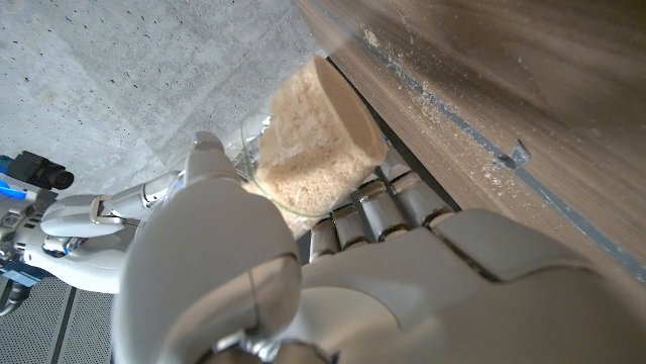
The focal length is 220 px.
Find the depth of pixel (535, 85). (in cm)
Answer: ~12 cm
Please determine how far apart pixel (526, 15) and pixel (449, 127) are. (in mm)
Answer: ~161 mm
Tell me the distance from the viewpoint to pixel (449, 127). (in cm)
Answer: ~25 cm
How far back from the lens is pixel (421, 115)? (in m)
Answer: ~0.31 m
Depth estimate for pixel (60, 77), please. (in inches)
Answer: ~26 in
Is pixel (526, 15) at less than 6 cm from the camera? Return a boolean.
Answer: false
